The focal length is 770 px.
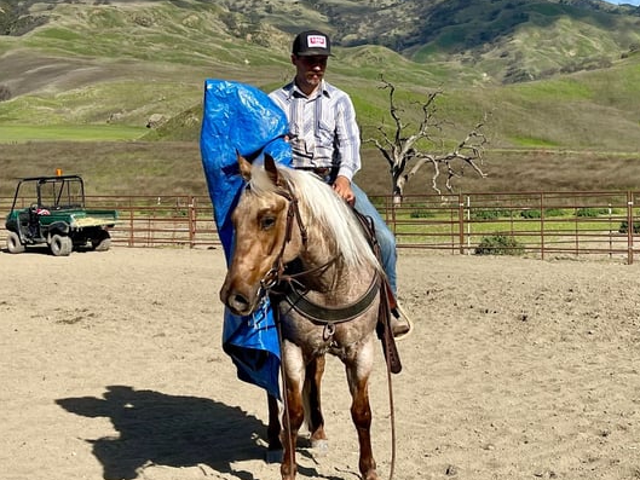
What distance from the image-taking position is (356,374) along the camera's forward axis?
4.68 meters

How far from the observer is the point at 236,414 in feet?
22.8

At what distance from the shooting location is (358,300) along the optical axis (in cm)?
453

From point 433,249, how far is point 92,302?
9.50 meters

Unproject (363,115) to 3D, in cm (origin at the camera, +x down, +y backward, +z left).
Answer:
(-950, -5840, -332)

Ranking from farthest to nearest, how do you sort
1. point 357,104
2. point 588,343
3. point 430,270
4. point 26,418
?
1. point 357,104
2. point 430,270
3. point 588,343
4. point 26,418

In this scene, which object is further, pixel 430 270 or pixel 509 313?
pixel 430 270

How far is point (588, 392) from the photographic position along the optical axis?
23.0 ft

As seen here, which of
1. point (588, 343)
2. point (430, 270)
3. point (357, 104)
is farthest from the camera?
point (357, 104)

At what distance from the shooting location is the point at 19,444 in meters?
6.04

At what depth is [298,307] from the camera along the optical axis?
4482 millimetres

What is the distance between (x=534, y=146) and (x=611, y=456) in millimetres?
62518

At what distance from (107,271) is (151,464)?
37.4 ft

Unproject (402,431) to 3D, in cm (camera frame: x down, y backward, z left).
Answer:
(152, -622, -66)

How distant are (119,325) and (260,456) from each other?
5.51 meters

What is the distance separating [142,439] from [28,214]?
1587 cm

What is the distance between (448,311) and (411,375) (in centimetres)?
318

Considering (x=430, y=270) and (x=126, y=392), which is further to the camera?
(x=430, y=270)

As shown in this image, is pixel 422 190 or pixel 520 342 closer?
pixel 520 342

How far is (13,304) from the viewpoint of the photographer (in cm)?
1267

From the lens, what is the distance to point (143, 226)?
91.8 feet

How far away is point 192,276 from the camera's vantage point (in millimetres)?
15139

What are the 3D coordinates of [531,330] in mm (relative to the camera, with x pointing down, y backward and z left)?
(1138, -9672, -2660)
